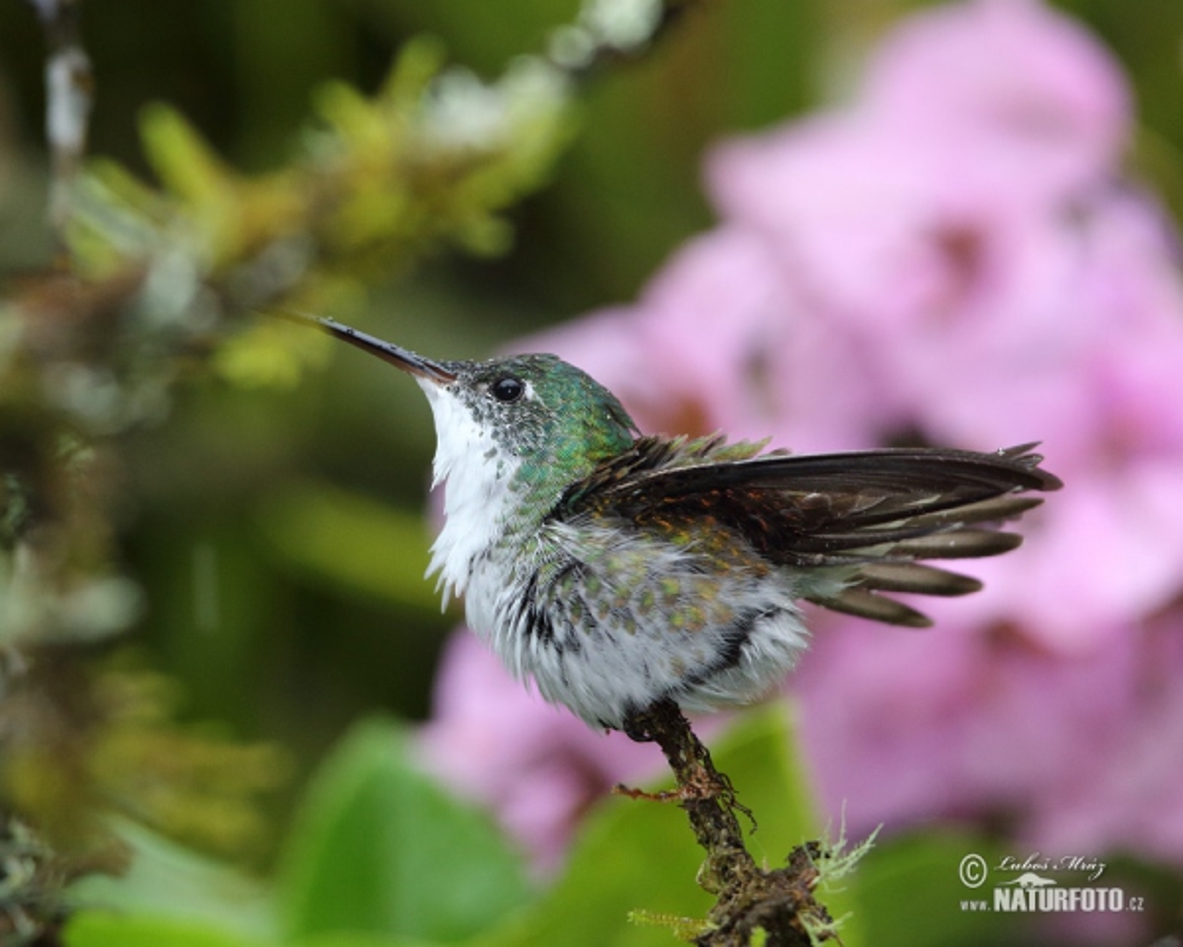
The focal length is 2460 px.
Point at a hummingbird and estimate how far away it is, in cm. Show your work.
Location: (679, 537)
Edges: (448, 513), (1010, 549)
Apparent span = √((1010 − 448)² + (549 − 513)²) = 563 px
Actual span ≈ 5.8 cm
Distance = focal length × actual span ÷ apparent span = 2460 × 5.8 ÷ 563 = 25.3 cm
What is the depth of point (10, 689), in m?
0.30
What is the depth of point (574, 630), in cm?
25.1
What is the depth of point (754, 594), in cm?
25.3
